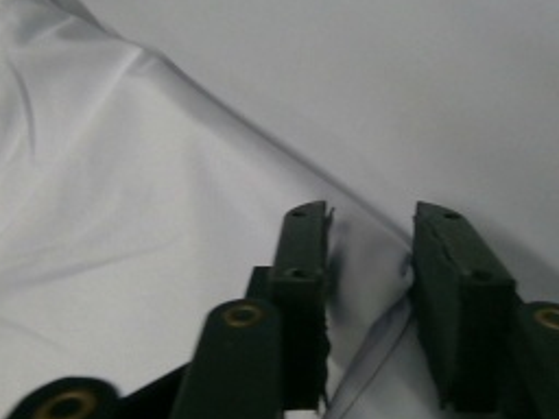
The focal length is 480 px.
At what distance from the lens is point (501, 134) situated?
0.112 meters

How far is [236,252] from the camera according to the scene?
0.110 meters

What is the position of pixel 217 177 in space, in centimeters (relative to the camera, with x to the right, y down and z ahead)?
(-1.8, -0.9, 13.9)

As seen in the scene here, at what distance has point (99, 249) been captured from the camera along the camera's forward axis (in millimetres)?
146

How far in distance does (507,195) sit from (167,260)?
9.1 centimetres

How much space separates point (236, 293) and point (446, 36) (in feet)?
0.294

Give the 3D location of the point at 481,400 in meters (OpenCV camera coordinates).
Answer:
(0.030, 0.028, 0.068)

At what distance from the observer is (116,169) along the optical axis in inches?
6.09

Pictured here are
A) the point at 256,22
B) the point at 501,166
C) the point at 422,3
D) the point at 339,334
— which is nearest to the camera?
the point at 339,334

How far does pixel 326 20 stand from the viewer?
0.476 ft

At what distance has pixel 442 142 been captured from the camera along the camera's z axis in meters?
0.117

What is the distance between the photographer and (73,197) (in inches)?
6.16

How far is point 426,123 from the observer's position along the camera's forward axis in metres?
0.121

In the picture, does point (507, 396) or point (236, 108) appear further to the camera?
point (236, 108)

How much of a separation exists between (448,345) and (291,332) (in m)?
0.024

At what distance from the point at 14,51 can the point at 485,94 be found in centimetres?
14.5

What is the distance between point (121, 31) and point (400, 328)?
14.9cm

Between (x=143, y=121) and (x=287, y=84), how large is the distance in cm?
5.0

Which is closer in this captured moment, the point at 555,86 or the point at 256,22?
the point at 555,86

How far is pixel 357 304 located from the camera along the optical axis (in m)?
0.089

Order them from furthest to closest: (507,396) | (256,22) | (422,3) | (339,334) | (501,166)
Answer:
(256,22) → (422,3) → (501,166) → (339,334) → (507,396)

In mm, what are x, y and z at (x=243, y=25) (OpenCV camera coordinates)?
(-12, -61, 157)

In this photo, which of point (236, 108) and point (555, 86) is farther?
point (236, 108)
